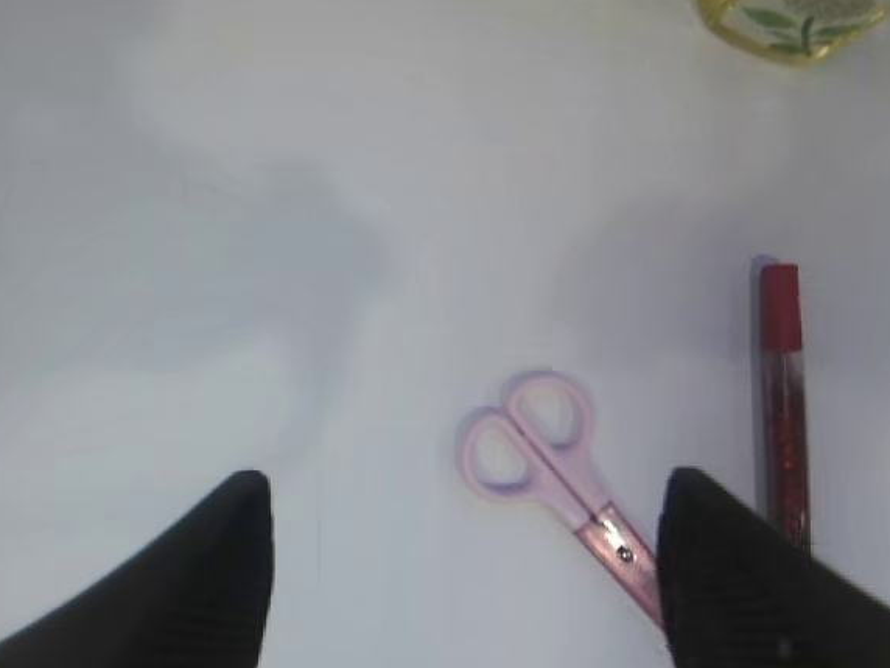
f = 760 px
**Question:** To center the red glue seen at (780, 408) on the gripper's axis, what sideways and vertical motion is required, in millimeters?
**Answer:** Right by 116 millimeters, down by 58 millimeters

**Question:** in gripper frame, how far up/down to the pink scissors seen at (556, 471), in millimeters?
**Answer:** Down by 78 millimeters

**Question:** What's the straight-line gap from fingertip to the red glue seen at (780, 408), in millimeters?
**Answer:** About 198 millimeters

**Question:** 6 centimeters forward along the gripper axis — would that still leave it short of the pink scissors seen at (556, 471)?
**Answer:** Yes

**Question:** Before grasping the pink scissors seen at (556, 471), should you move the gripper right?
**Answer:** Yes

